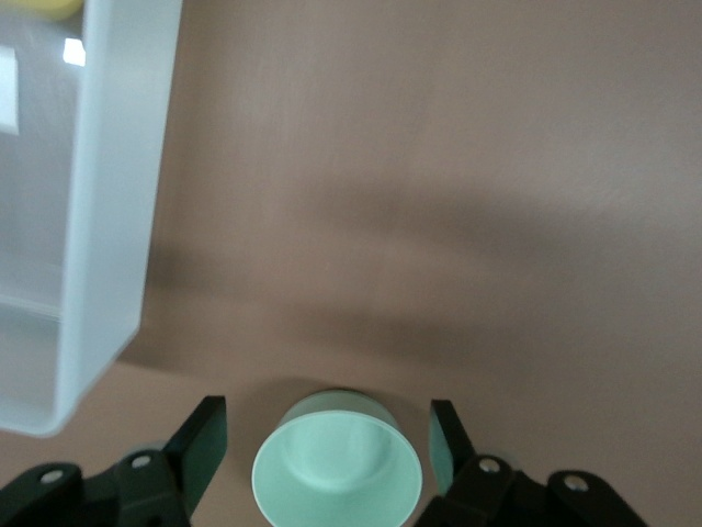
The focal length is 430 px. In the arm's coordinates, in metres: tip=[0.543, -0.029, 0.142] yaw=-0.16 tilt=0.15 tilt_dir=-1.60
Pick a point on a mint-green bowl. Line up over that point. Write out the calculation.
Mint-green bowl: at (338, 474)
Where the gripper would land: (335, 306)
Offset right in the image ≈ -0.003 m
Offset up in the image ≈ -0.146 m
Image right, in the arm's axes = (cos(yaw), sin(yaw)) = (cos(-0.16), sin(-0.16)) = (0.987, -0.159)
Image up, in the arm's axes = (-sin(yaw), cos(yaw)) = (0.159, 0.987)
Move = offset right × image right + offset up × image up = -0.003 × (0.987, -0.159) + (-0.146) × (0.159, 0.987) = (-0.026, -0.144) m
Goal = tip + move = (0.543, -0.029) + (-0.026, -0.144) = (0.517, -0.173) m
Length of the move = √((-0.026)² + (-0.144)²) = 0.146 m
Already lined up (within 0.02 m)? 0.146 ≥ 0.02, so no
